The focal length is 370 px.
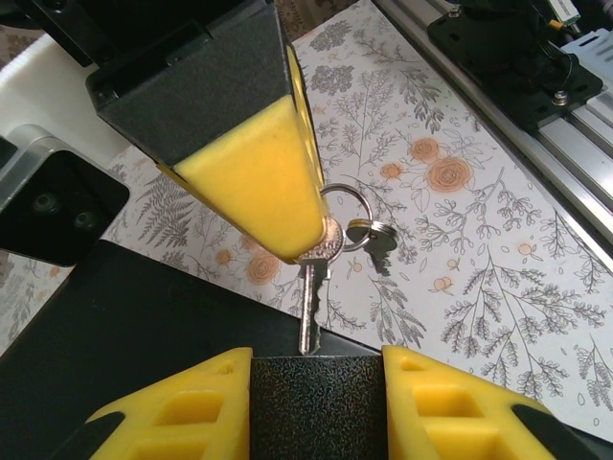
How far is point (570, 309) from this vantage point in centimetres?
25.7

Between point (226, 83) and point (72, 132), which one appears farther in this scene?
point (72, 132)

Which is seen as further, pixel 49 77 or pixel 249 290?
pixel 249 290

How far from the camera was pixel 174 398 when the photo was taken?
0.232 feet

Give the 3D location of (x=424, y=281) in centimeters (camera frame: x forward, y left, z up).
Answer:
(30.9, -9.5, -4.2)

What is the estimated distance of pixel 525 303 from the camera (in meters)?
0.27

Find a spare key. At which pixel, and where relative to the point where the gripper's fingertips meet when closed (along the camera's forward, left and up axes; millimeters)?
[374,238], offset (19, -17, 32)

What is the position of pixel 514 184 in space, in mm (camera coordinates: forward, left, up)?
(315, -174, 39)

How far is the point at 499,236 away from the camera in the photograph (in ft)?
0.99

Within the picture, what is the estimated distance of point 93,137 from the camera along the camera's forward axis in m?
0.15

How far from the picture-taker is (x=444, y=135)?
0.37 meters

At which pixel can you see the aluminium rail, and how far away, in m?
[567, 149], 0.311 m

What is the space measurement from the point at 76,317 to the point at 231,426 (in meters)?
0.09

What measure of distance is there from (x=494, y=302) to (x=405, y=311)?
0.220ft

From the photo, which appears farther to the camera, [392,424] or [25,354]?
[25,354]

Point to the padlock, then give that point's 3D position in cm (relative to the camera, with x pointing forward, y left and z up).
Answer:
[316,407], at (8.1, -0.1, -3.8)

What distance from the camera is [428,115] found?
0.39 metres

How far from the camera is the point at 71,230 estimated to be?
14.3 centimetres

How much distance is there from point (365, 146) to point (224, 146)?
33.1 cm

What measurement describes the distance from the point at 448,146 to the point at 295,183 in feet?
1.00
